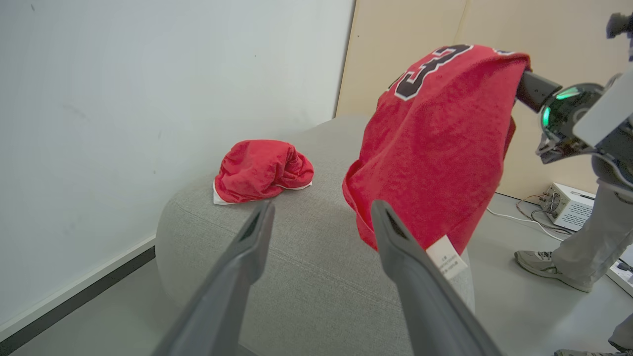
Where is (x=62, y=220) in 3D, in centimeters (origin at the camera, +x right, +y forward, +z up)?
(-51.4, 46.0, -6.3)

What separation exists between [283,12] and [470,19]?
854 mm

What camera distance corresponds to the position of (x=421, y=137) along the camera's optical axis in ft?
0.711

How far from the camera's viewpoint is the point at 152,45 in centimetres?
51.3

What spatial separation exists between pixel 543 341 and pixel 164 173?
116.2 cm

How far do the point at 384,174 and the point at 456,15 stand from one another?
1.277 m

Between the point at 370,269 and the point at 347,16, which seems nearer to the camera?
the point at 370,269

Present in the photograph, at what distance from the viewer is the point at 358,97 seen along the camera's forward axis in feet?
4.564

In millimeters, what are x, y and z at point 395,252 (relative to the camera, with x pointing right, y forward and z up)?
(26, 81, -21)

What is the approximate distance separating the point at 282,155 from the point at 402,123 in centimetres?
21.2

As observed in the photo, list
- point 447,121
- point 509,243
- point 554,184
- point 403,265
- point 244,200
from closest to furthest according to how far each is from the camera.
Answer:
1. point 403,265
2. point 447,121
3. point 244,200
4. point 509,243
5. point 554,184

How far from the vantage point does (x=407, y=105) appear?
24.2cm

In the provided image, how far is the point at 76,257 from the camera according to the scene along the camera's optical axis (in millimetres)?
503

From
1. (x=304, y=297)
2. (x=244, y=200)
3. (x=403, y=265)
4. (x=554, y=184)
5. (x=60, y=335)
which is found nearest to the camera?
(x=403, y=265)

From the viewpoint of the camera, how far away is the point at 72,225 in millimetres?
480

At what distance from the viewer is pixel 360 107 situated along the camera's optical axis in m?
1.405

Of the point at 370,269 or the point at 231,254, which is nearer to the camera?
the point at 231,254

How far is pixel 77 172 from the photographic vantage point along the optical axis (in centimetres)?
46.1

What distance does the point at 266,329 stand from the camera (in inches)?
14.59

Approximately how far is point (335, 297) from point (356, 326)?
44 mm

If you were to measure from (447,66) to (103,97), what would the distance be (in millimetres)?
604

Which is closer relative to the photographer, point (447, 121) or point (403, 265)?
point (403, 265)

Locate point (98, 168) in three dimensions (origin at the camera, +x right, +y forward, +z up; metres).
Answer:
(-0.466, 0.495, 0.044)
